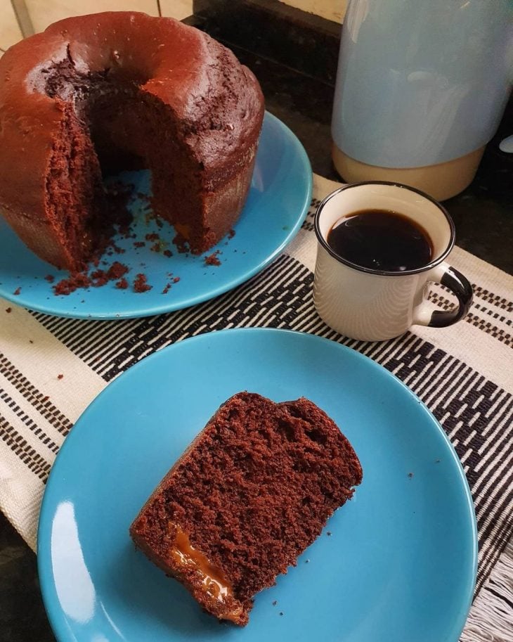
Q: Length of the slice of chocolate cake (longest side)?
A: 111 mm
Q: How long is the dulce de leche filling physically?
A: 53 mm
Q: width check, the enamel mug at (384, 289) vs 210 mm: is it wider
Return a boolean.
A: false
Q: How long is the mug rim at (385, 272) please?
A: 78 mm
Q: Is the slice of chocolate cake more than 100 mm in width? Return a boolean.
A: false
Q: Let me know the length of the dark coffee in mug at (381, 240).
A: 60 mm
